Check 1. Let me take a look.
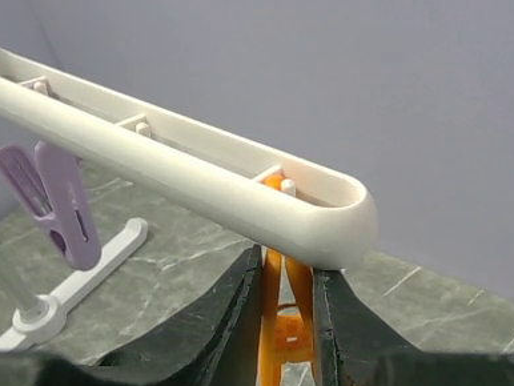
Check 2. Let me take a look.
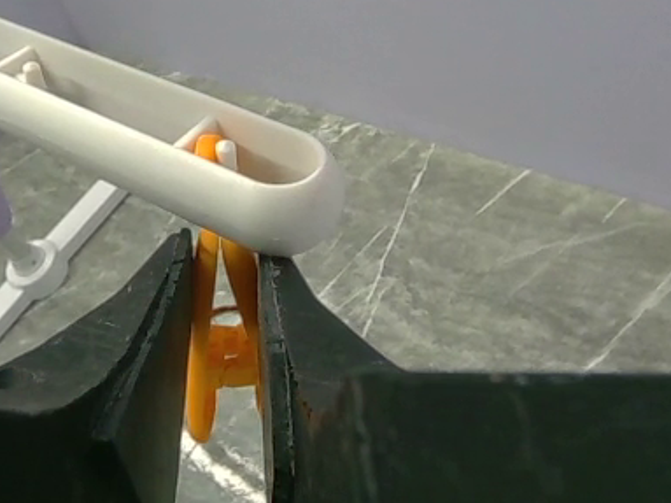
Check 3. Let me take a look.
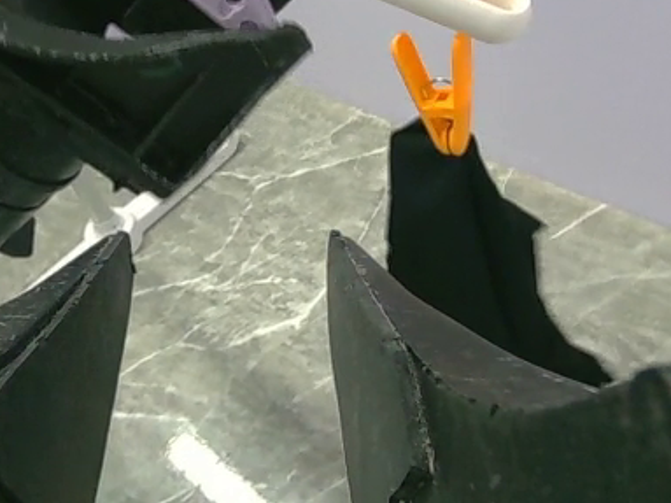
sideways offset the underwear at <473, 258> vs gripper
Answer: 10.0 centimetres to the right
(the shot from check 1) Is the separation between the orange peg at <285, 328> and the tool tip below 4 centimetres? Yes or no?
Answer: yes
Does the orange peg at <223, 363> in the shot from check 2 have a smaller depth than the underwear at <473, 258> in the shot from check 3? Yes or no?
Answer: yes
